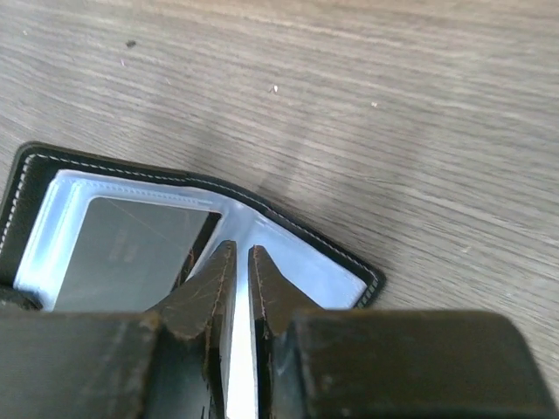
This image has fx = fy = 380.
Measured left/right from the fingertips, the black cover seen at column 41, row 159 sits 57 mm to the left.
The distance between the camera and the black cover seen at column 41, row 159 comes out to 110 mm.
